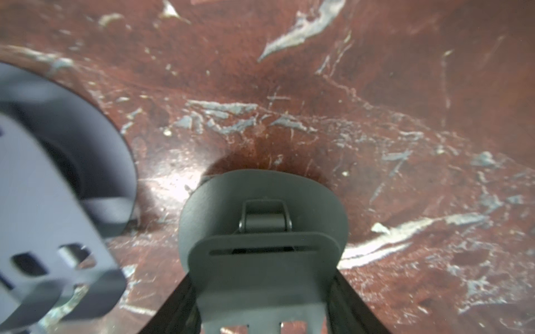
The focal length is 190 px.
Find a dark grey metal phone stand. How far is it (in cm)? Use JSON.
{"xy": [67, 171], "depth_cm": 8.8}
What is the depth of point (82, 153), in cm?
8.6
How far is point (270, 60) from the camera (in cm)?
7.3
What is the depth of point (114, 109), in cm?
7.9
